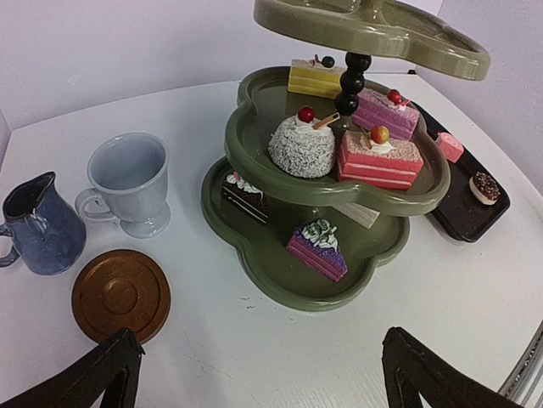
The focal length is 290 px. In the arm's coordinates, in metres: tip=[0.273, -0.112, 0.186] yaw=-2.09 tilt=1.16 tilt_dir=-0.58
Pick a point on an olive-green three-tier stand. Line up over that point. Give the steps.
Olive-green three-tier stand: at (370, 27)
Going straight down, the gripper lands at: (235, 383)
Offset right in the image ≈ 0.048 m
Offset up in the image ≈ 0.133 m
Image right, in the arm's axes = (cos(yaw), sin(yaw)) = (cos(-2.09), sin(-2.09)) = (-0.496, -0.868)
Image up, in the arm's axes = (-sin(yaw), cos(yaw)) = (0.868, -0.496)
Move = offset right × image right + offset up × image up = 0.048 × (-0.496, -0.868) + 0.133 × (0.868, -0.496) = (0.092, -0.108) m
Target = tip + move = (0.273, -0.112) + (0.092, -0.108) = (0.365, -0.220) m
Distance to move = √(0.092² + (-0.108)²) = 0.142 m
Lined up before moving (within 0.02 m)? 0.142 ≥ 0.02, so no
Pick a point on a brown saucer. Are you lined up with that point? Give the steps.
Brown saucer: at (121, 289)
Going straight down, the gripper lands at: (235, 383)
Offset right in the image ≈ -0.125 m
Offset up in the image ≈ 0.082 m
Image right, in the arm's axes = (cos(yaw), sin(yaw)) = (cos(-2.09), sin(-2.09)) = (-0.496, -0.868)
Image up, in the arm's axes = (-sin(yaw), cos(yaw)) = (0.868, -0.496)
Move = offset right × image right + offset up × image up = -0.125 × (-0.496, -0.868) + 0.082 × (0.868, -0.496) = (0.133, 0.068) m
Target = tip + move = (0.273, -0.112) + (0.133, 0.068) = (0.406, -0.044) m
Distance to move = √(0.133² + 0.068²) = 0.149 m
Lined up (within 0.02 m)? 0.149 ≥ 0.02, so no
